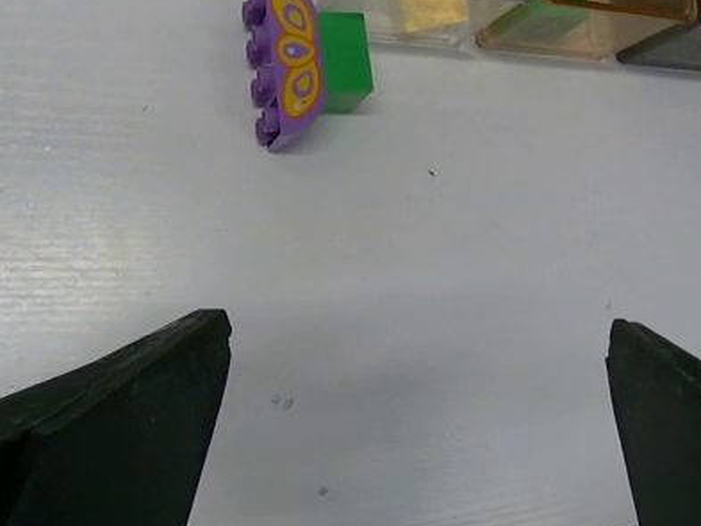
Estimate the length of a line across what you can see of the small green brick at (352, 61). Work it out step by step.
Physical size ~ 1.8 cm
Edge pixels: (323, 64), (370, 60)
Apparent size = sqrt((370 - 323)**2 + (64 - 60)**2) = 47 px
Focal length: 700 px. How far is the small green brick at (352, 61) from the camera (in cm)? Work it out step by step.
Distance = focal length * physical size / apparent size = 700 * 1.8 / 47 = 26.8 cm
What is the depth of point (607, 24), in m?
0.297
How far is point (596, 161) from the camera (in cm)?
35.0
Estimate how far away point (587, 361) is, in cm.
33.9
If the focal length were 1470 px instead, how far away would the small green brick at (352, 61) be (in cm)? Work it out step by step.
Distance = focal length * physical size / apparent size = 1470 * 1.8 / 47 = 56.3 cm
